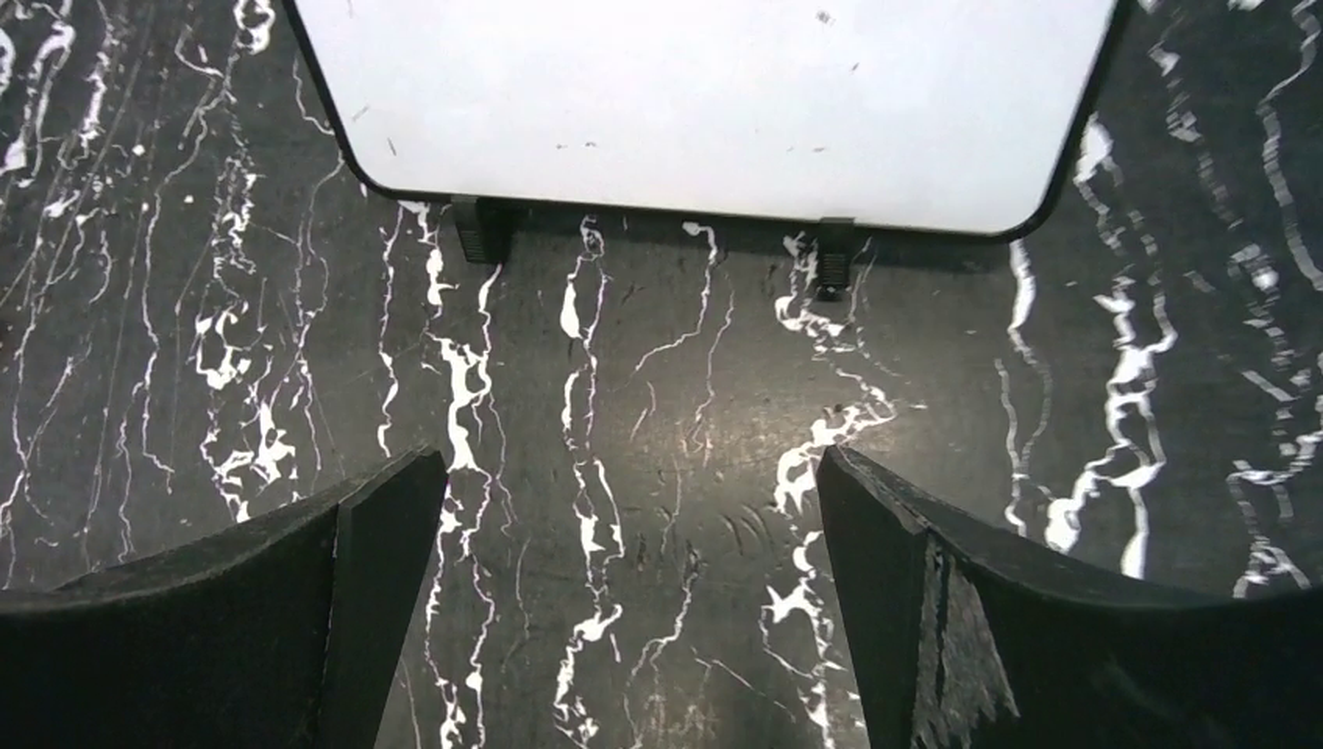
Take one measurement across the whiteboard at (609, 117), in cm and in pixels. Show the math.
Actual size ≈ 29.0 cm
Opposite edges: (333, 117), (1074, 117)
Apparent size = 1074 - 333 = 741 px
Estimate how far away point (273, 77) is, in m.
0.367
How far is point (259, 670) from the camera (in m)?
0.078
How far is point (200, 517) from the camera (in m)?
0.323
